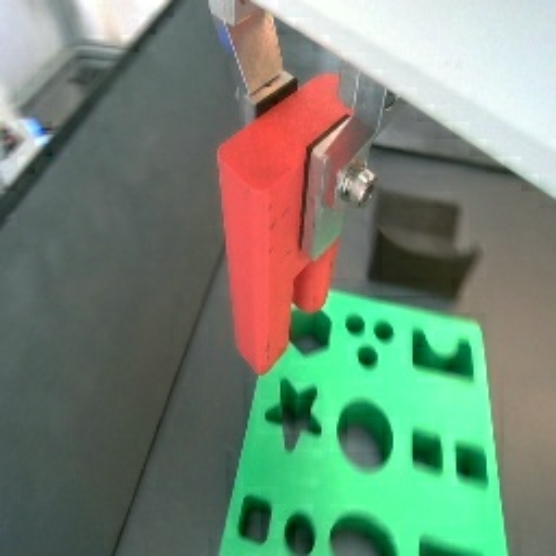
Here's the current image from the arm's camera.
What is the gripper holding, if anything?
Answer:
A red block-like piece.
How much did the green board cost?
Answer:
The photo can't tell me what the green board cost.
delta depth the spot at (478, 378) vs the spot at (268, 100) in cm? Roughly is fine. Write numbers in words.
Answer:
Twenty-one centimetres.
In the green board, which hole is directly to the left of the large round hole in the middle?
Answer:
The star-shaped hole.
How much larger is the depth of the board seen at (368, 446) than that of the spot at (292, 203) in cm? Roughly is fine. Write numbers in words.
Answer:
Twenty-three centimetres.
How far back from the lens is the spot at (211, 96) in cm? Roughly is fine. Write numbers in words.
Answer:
Fifty-four centimetres.
